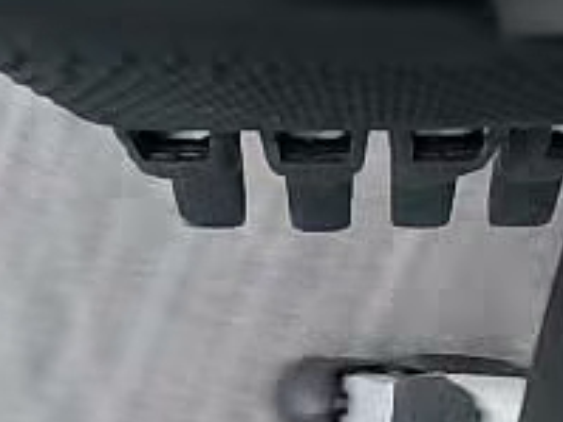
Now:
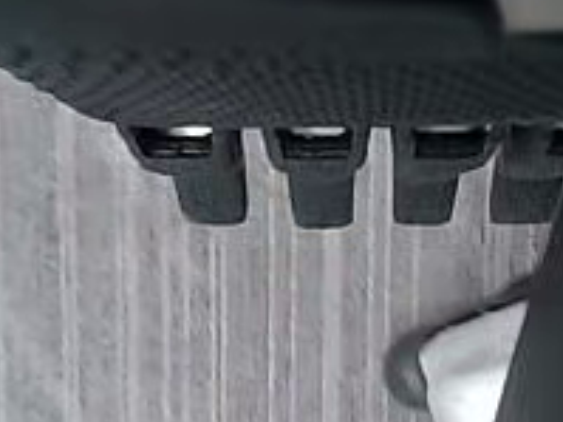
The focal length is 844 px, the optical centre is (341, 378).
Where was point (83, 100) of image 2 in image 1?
on the gripper
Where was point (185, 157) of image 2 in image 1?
on the gripper
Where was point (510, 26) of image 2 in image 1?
on the gripper
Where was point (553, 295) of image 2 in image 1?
on the gripper
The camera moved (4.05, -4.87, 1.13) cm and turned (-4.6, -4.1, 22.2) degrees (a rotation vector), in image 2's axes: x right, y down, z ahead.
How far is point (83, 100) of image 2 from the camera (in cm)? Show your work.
In image 1: it moves with the camera, so can't triangulate
Depth by eye ~ 8.0 cm
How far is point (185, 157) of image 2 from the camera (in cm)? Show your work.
In image 1: it moves with the camera, so can't triangulate
Depth by eye ~ 12.0 cm
